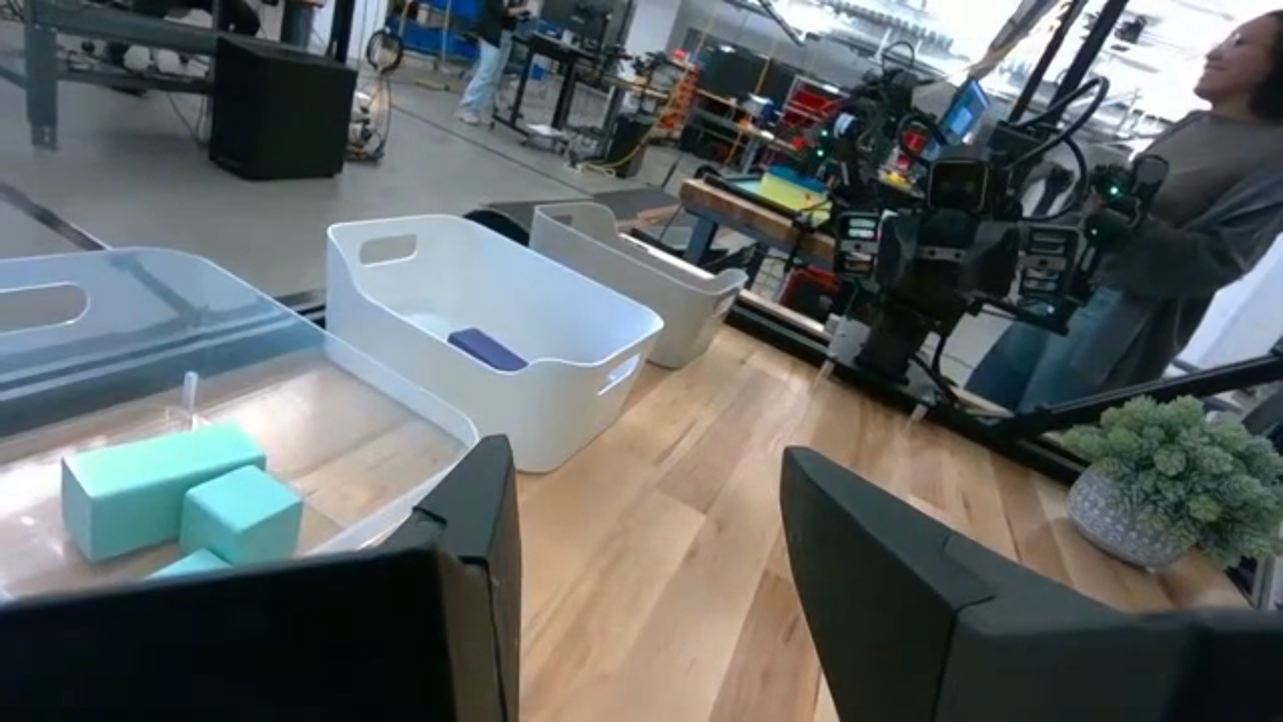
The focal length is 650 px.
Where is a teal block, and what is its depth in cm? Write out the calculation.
Location: (127, 482)
Endpoints: (151, 439), (176, 537)
Apparent size = √((176 - 151)² + (537 - 439)²) = 101 px
Physical size ≈ 3.9 cm
Depth = focal length · physical size / apparent size = 650 · 3.9 / 101 = 25.1 cm
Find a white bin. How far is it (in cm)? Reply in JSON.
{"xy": [466, 281], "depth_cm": 50.9}
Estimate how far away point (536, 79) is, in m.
4.363
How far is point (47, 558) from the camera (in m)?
0.237
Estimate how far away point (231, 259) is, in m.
2.367
